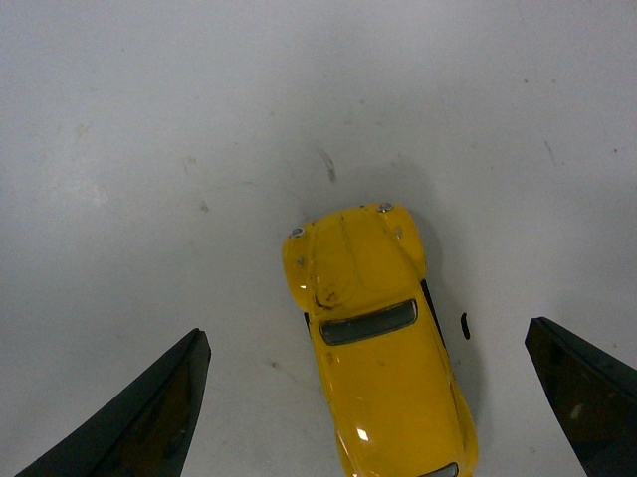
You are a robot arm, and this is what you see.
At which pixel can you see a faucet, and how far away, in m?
Not visible
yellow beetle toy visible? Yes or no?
Yes
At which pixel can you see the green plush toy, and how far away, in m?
Not in view
